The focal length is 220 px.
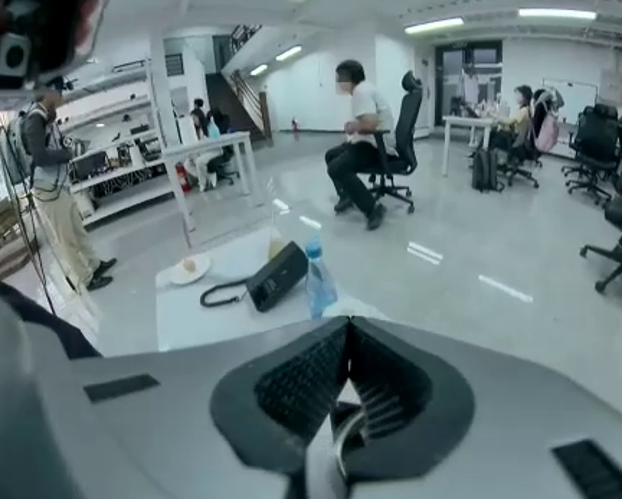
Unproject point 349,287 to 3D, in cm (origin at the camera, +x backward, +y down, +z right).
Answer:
(-122.0, 21.9, 20.9)

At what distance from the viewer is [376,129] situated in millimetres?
1353

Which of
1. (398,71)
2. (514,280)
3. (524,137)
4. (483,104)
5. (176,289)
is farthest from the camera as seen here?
(398,71)

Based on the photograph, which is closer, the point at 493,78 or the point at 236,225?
the point at 236,225

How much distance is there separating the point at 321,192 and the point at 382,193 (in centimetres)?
76.8

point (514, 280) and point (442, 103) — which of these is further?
point (442, 103)

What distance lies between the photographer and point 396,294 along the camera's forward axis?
1112 millimetres

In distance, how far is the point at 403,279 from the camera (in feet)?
3.883

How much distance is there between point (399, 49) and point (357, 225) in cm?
450.2

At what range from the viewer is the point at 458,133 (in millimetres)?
4324

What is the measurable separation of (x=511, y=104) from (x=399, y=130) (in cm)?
450.8

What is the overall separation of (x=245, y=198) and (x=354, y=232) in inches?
62.02

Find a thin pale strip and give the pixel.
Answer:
[321,460]

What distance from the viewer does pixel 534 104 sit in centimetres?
122.9

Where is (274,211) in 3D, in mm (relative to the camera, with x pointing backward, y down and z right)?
(-2203, -379, -378)

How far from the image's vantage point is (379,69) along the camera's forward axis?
126.58 inches

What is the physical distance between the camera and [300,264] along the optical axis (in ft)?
2.039

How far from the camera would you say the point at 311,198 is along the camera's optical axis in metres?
2.332
